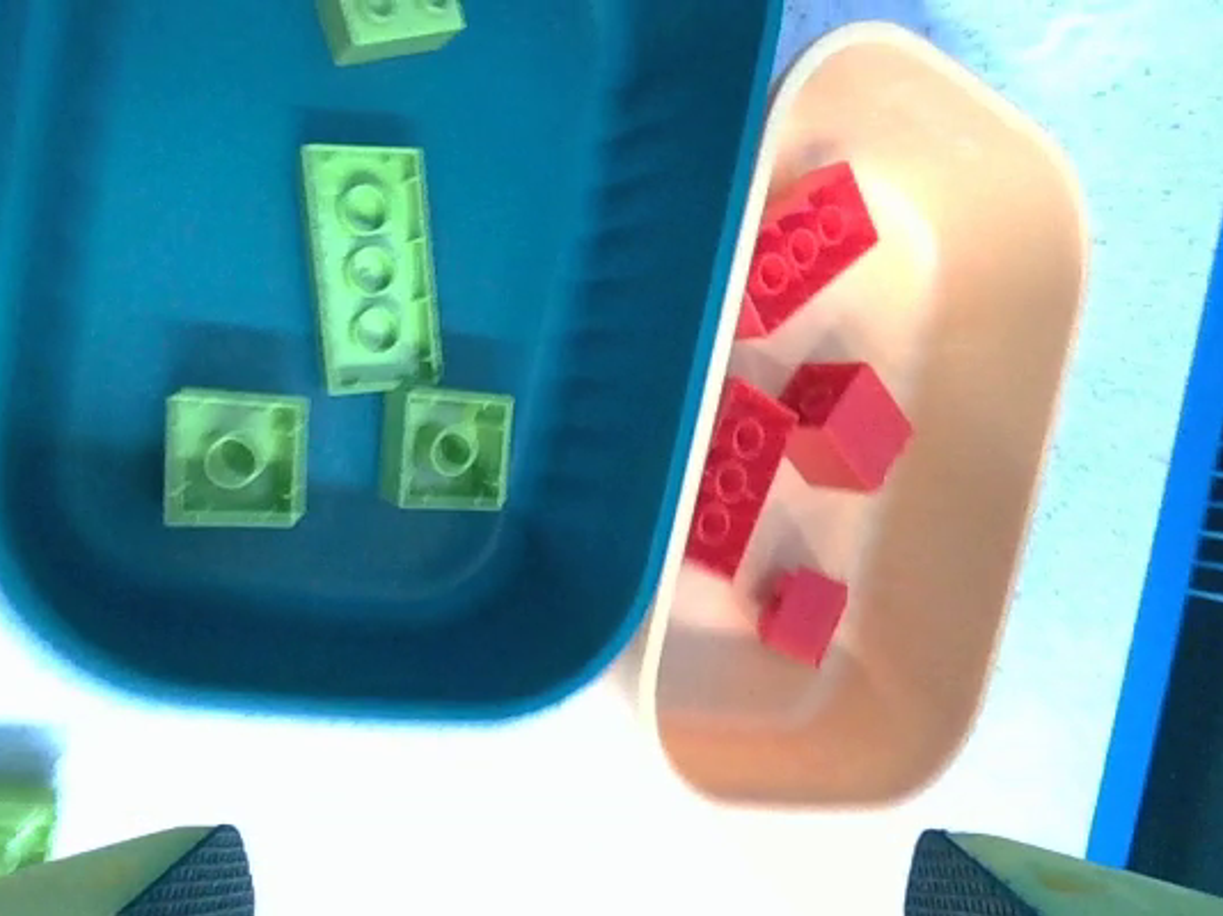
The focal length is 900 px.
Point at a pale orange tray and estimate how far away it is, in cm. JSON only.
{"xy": [960, 308], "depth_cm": 35.9}
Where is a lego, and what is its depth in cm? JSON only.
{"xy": [365, 193], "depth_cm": 24.0}
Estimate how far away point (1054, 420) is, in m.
0.33
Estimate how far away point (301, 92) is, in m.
0.24
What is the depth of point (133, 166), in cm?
22.1
